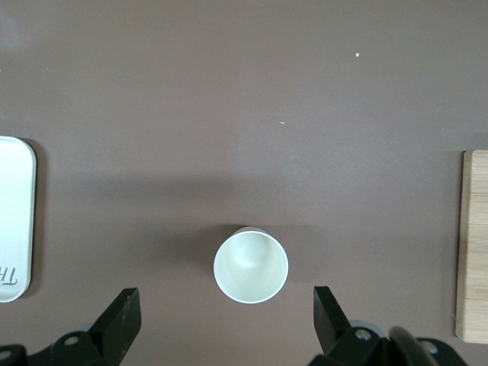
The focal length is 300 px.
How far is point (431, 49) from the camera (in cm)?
36.3
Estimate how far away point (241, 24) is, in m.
0.373
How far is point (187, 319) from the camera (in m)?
0.391
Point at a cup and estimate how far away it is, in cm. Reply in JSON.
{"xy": [252, 267], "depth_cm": 38.0}
